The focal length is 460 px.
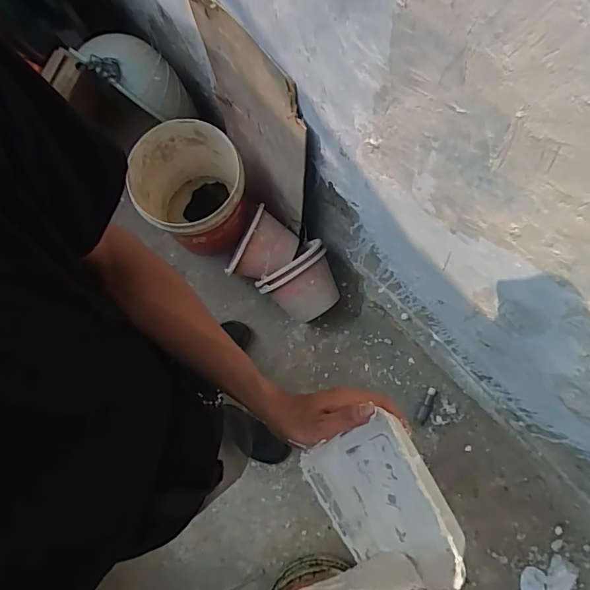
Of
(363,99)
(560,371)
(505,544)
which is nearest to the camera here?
(363,99)

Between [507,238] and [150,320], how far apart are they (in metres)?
0.58

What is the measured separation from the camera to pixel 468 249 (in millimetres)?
874

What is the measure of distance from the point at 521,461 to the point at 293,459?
74.7 centimetres

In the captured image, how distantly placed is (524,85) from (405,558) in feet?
1.74

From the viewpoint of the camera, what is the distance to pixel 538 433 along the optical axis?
131.9cm

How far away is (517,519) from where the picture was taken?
1492 millimetres

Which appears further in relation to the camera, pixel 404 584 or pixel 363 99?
pixel 363 99

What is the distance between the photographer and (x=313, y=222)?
61.15 inches

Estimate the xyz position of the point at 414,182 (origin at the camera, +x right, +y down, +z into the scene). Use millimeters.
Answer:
(224, -210, 859)

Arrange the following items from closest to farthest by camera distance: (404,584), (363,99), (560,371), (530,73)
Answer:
(404,584), (530,73), (363,99), (560,371)

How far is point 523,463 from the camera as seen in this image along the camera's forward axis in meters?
1.50

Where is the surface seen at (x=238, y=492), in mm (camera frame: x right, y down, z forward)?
(-186, 651, 1513)

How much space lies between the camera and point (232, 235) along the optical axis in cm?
161.0

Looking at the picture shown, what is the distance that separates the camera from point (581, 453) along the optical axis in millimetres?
1178

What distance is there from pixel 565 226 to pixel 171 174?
4.035ft

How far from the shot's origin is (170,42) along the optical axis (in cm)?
140.6

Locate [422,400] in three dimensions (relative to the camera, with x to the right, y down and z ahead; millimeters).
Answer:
(431, 357, 1557)

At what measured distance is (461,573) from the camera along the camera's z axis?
1.333 feet

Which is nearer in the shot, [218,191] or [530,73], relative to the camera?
[530,73]

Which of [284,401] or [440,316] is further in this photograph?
[440,316]

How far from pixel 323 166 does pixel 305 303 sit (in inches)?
17.81

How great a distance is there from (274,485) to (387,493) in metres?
1.13
